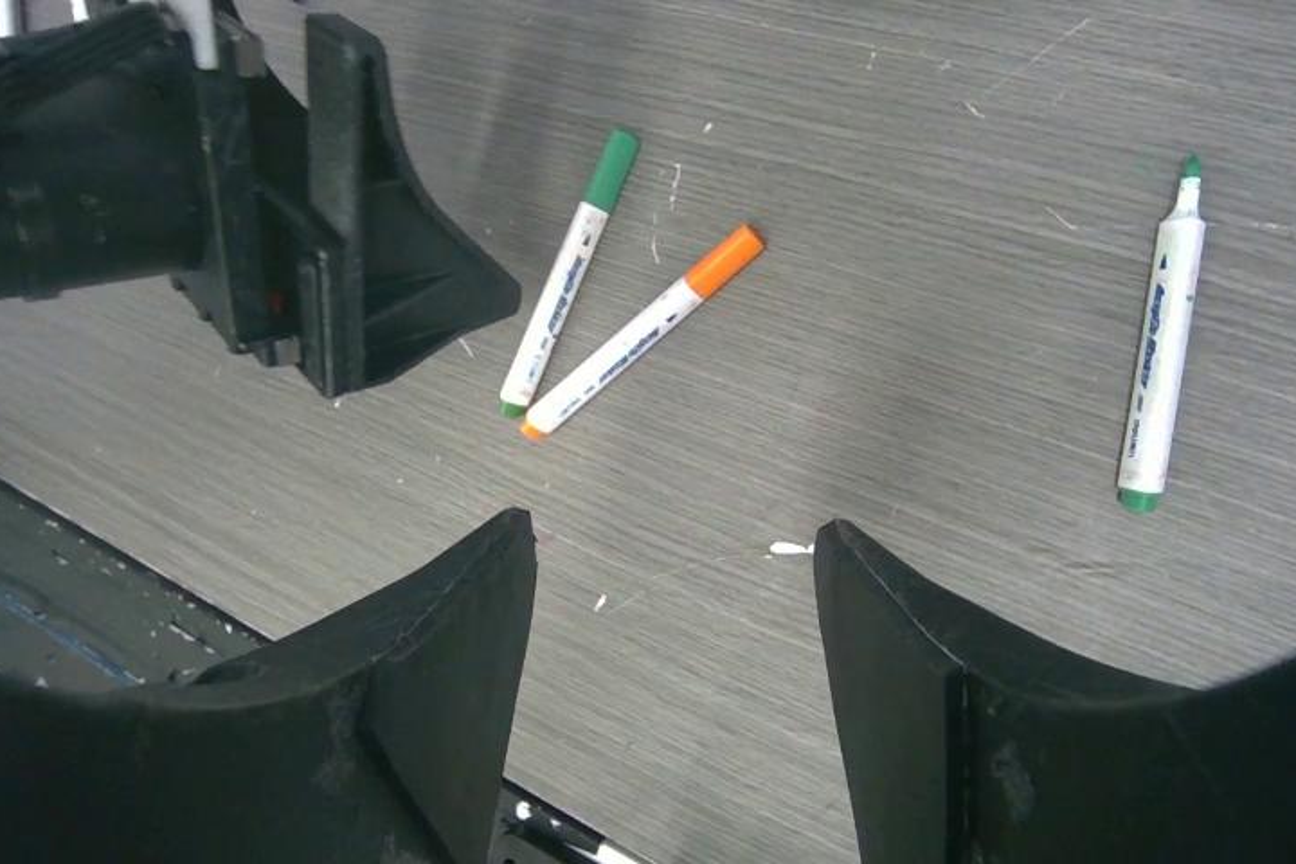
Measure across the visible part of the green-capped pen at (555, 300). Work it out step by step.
Real span ≈ 12.2 cm
Opposite edges: (507, 416), (626, 134)
Apparent span = √((626 - 507)² + (416 - 134)²) = 306 px
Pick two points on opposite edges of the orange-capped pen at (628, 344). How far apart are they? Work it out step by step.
Real span ≈ 12.4 cm
Opposite edges: (524, 434), (757, 233)
Apparent span = √((757 - 524)² + (434 - 233)²) = 308 px
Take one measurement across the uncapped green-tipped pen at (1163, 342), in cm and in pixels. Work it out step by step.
Real span ≈ 11.3 cm
Opposite edges: (1135, 511), (1194, 157)
Apparent span = √((1194 - 1135)² + (511 - 157)²) = 359 px
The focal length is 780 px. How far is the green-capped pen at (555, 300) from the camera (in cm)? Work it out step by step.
Distance from the camera = focal length × real span / apparent span = 780 × 12.2 / 306 = 31.1 cm
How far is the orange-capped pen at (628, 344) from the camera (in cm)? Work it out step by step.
Distance from the camera = focal length × real span / apparent span = 780 × 12.4 / 308 = 31.4 cm
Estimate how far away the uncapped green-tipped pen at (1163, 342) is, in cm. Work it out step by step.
Distance from the camera = focal length × real span / apparent span = 780 × 11.3 / 359 = 24.6 cm
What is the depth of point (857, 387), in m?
0.285
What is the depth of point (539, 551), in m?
0.334
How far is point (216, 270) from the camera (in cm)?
20.8
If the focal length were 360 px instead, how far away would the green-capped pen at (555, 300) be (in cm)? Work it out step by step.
Distance from the camera = focal length × real span / apparent span = 360 × 12.2 / 306 = 14.4 cm
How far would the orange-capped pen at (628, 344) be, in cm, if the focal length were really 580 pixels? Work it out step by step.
Distance from the camera = focal length × real span / apparent span = 580 × 12.4 / 308 = 23.4 cm
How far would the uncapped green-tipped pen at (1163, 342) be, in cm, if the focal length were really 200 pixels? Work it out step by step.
Distance from the camera = focal length × real span / apparent span = 200 × 11.3 / 359 = 6.3 cm
